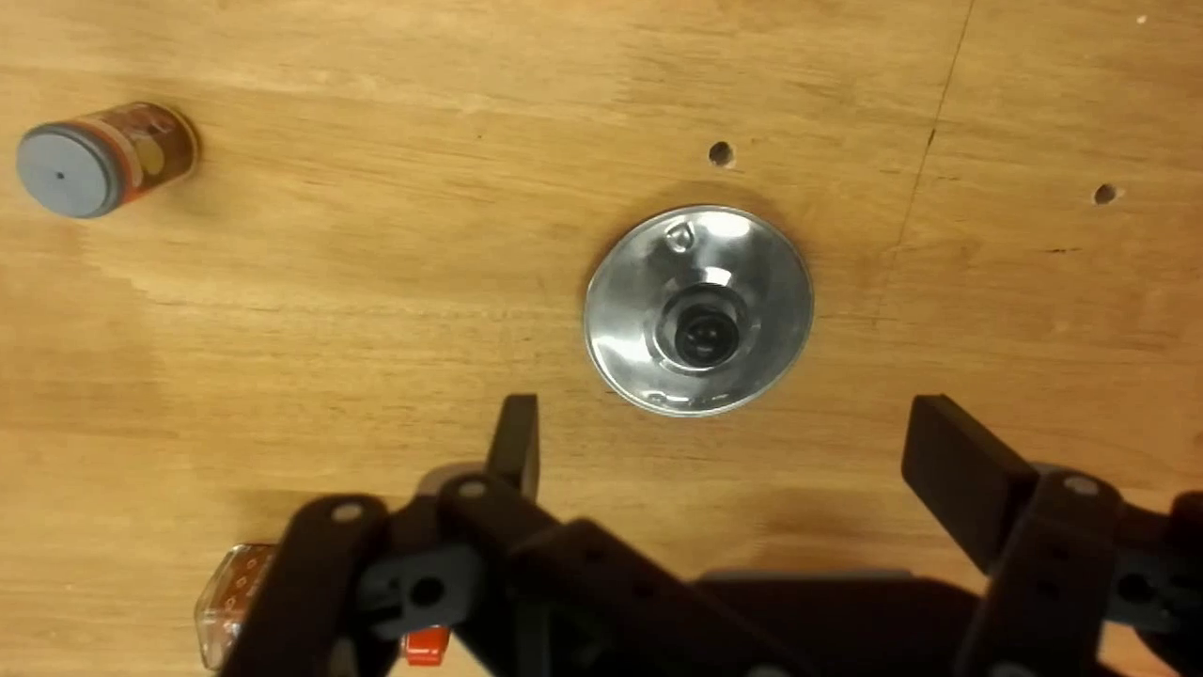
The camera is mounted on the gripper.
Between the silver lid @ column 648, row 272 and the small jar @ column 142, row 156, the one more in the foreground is the small jar.
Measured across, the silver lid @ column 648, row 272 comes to 94 mm.
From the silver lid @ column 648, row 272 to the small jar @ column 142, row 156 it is 174 mm.
